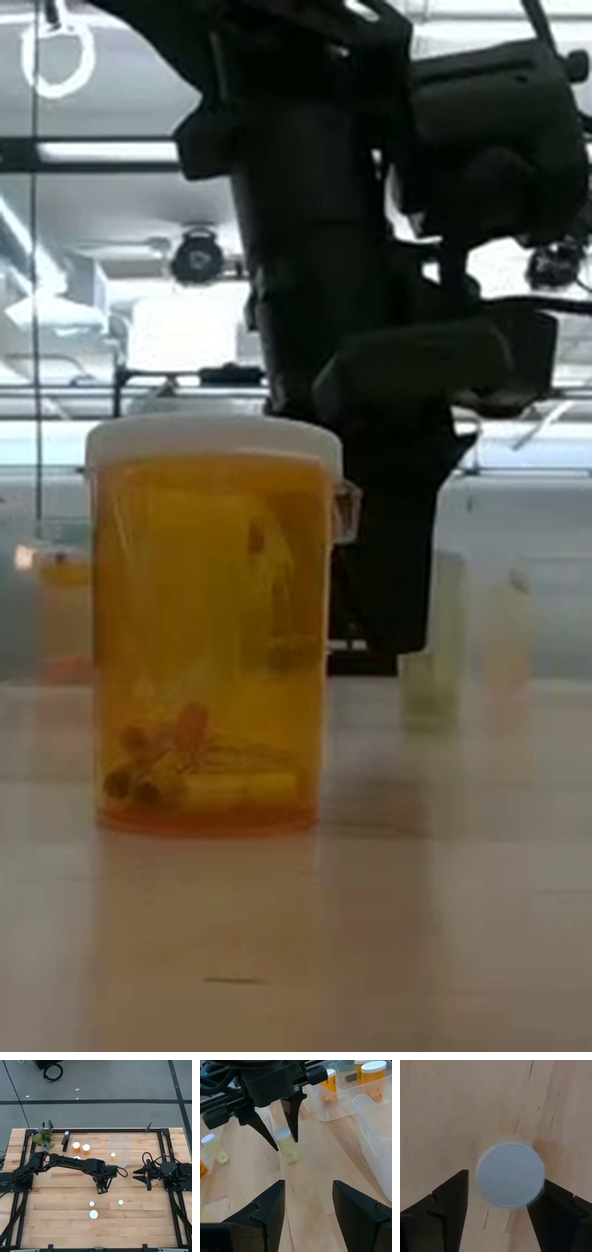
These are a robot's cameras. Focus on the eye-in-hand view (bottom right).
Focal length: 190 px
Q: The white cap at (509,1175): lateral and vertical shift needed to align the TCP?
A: right 1 mm, up 20 mm
